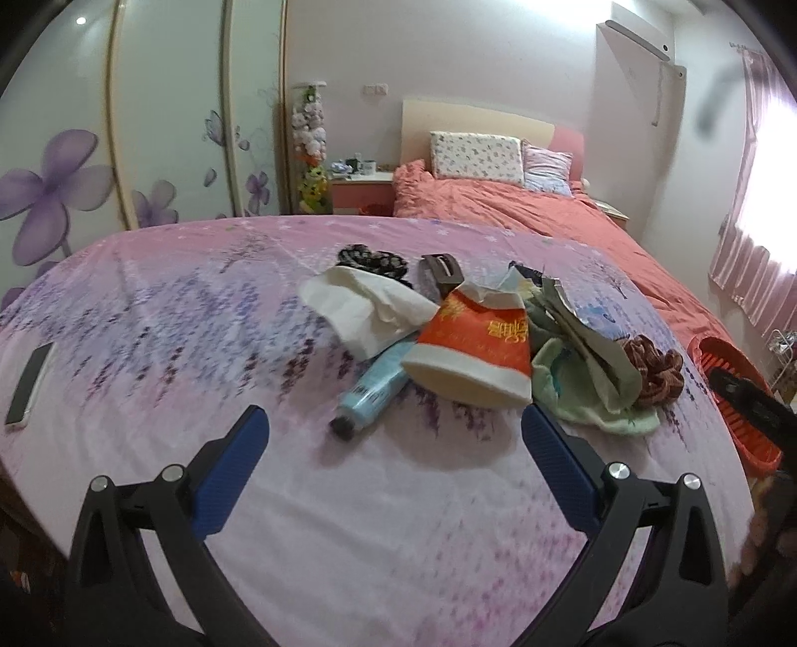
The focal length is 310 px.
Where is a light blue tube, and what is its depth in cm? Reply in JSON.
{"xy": [386, 378], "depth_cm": 21.2}
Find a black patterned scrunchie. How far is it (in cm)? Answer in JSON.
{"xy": [386, 264], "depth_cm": 27.6}
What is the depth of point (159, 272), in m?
0.35
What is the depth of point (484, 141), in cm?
178.1
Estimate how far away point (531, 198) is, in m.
1.68
